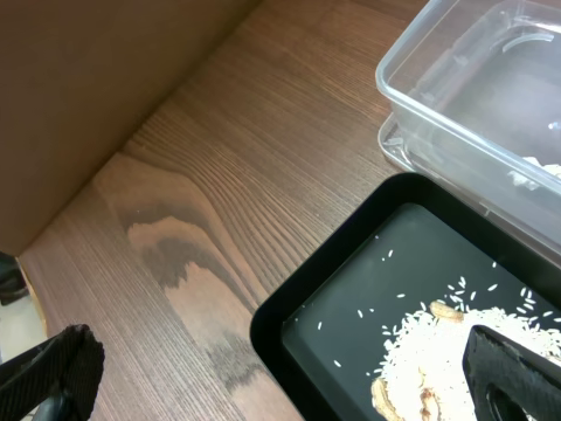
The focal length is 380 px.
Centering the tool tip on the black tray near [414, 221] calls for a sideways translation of 11 centimetres right.
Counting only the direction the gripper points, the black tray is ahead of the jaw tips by 21 centimetres.
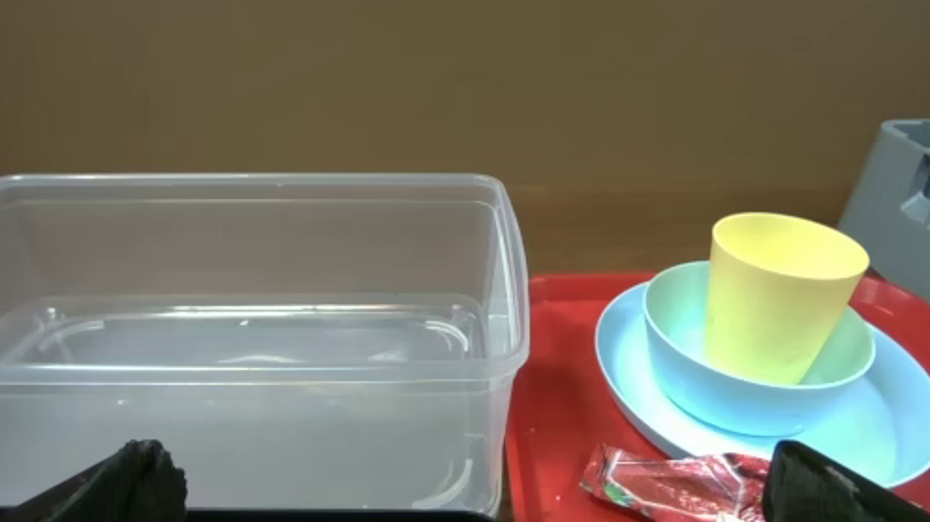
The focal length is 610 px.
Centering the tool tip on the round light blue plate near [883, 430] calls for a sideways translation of 22 centimetres right.
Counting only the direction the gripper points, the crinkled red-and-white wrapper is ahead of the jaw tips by 14 centimetres.
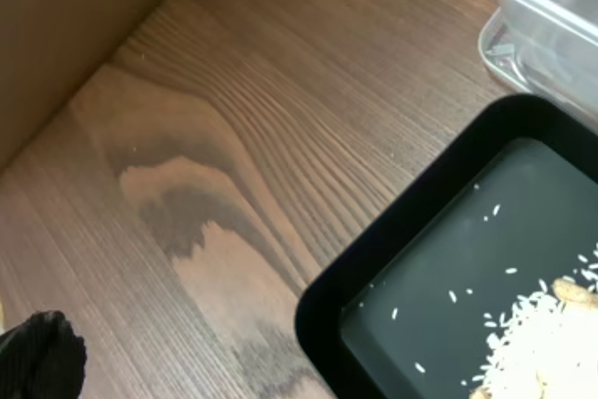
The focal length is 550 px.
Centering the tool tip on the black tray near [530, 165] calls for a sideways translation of 11 centimetres right.
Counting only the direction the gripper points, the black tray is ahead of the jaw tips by 21 centimetres.
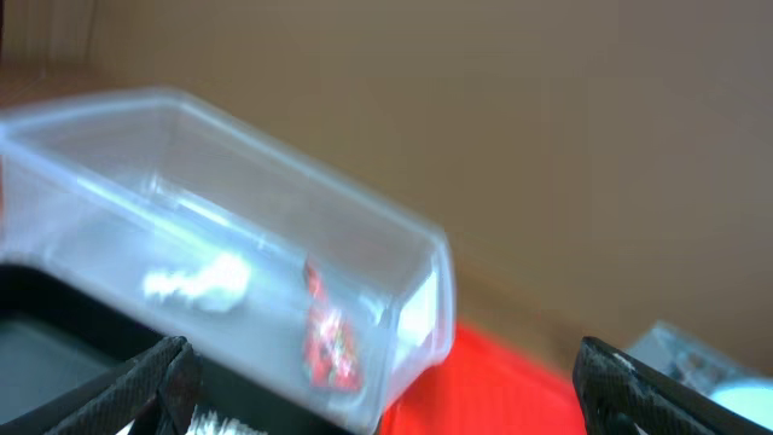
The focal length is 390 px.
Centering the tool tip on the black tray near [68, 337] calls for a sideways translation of 20 centimetres left.
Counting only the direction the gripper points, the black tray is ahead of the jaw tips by 12 centimetres.
